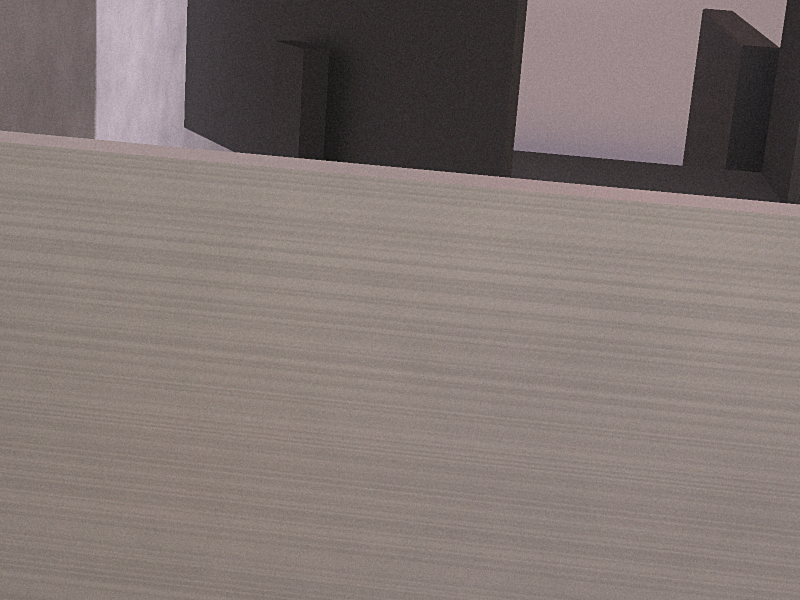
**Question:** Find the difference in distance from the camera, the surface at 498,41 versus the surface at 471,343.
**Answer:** Around 505 millimeters, I think.

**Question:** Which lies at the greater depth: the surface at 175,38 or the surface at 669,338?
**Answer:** Farther: the surface at 175,38

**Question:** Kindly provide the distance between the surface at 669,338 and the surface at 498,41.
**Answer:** Somewhere around 551 millimeters.

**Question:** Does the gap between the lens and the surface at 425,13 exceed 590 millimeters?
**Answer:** Yep

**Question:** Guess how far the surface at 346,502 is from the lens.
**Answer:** Estimated at 527 millimeters.

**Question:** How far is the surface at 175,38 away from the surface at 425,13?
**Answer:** The distance is about 799 millimeters.

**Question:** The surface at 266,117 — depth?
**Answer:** Depth: 1349 millimeters.

